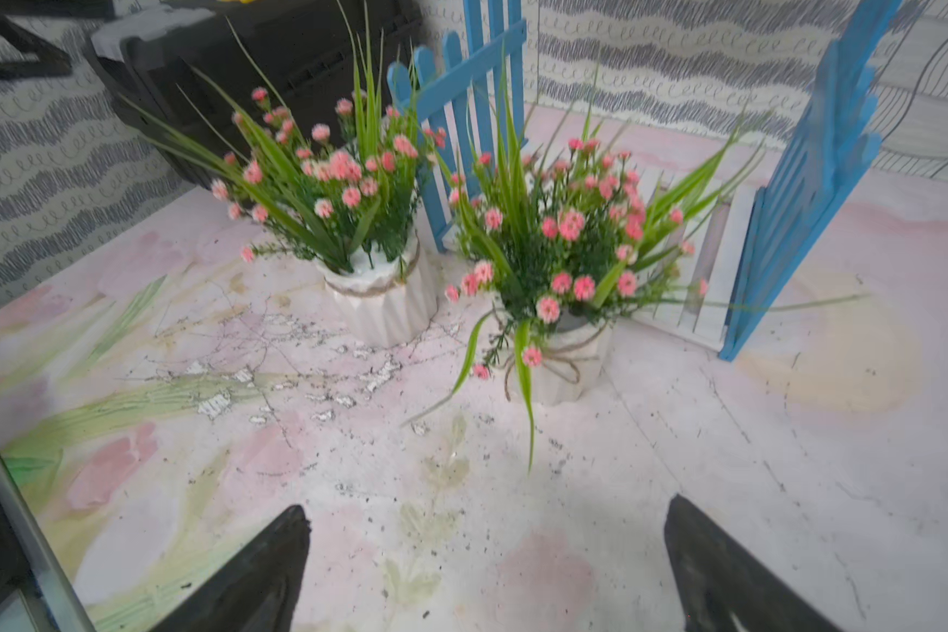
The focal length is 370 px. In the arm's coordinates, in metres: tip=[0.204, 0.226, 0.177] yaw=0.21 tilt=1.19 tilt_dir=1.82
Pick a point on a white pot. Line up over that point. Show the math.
White pot: at (387, 308)
Where the gripper would land: (509, 604)
Offset right in the image ≈ -0.091 m
Offset up in the image ≈ 0.179 m
Image right, in the arm's axes = (cos(yaw), sin(yaw)) = (cos(0.21), sin(0.21)) = (0.978, 0.208)
Image up, in the arm's axes = (-sin(yaw), cos(yaw)) = (-0.208, 0.978)
Move = offset right × image right + offset up × image up = -0.091 × (0.978, 0.208) + 0.179 × (-0.208, 0.978) = (-0.126, 0.156) m
Goal = tip + move = (0.204, 0.226) + (-0.126, 0.156) = (0.078, 0.382) m
Distance to move = √((-0.126)² + 0.156²) = 0.201 m
Lined up before moving (within 0.02 m)? 0.201 ≥ 0.02, so no
